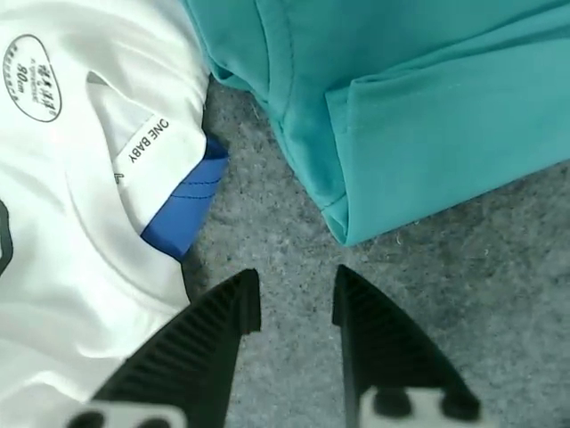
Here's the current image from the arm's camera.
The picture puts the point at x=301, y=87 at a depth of 14 centimetres.
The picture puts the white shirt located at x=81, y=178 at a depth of 16 centimetres.
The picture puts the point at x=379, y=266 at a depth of 20 centimetres.
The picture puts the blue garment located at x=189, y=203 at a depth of 17 centimetres.
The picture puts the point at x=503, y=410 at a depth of 25 centimetres.
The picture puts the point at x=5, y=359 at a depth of 15 centimetres.
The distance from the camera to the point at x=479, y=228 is 20 centimetres.
